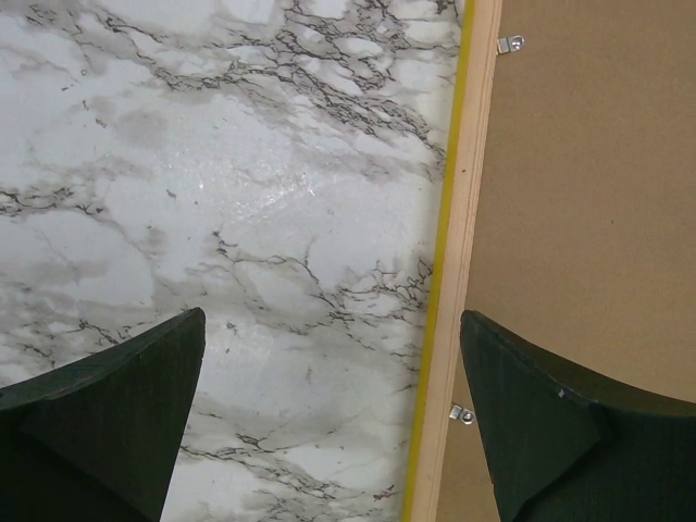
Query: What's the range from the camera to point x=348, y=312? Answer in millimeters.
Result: Approx. 250 millimeters.
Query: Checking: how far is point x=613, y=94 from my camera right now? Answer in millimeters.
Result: Approx. 239 millimeters.
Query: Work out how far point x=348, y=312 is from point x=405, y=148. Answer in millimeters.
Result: Approx. 100 millimeters.
